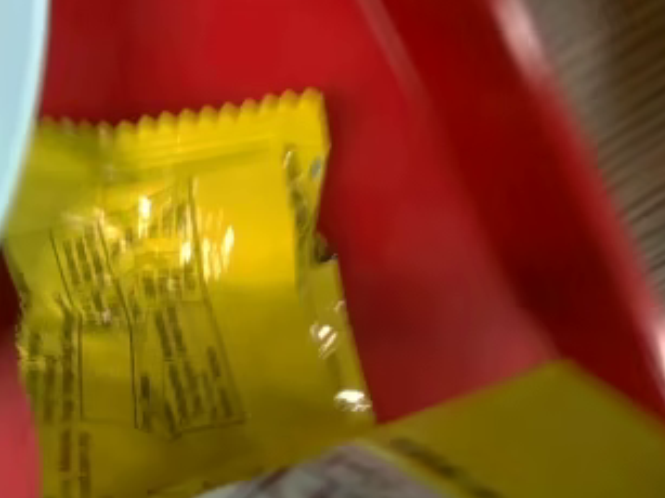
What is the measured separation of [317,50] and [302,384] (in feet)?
0.18

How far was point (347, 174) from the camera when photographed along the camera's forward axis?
0.383 feet

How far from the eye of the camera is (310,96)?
0.352 feet

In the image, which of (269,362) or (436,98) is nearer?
(269,362)

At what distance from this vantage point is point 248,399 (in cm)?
8.9

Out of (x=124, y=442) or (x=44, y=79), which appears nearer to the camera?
(x=124, y=442)

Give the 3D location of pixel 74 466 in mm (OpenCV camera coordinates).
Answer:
(-30, 26, 81)

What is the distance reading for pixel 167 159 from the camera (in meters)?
0.10

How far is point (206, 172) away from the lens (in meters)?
0.10

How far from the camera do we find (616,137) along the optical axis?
0.13 meters

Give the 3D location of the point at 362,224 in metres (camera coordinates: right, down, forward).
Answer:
(0.005, -0.004, 0.118)

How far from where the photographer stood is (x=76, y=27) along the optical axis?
0.11 m

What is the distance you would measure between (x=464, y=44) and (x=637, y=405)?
69 millimetres

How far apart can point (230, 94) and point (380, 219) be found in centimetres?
3.2

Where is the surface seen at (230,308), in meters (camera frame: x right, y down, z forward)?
(-0.014, 0.008, 0.093)

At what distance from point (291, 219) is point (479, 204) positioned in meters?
0.04

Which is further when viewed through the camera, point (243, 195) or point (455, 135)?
point (455, 135)

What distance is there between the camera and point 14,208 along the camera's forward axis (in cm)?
9.3

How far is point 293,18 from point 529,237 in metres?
0.05

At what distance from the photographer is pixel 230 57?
4.37 inches

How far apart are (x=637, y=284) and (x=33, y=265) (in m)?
0.09
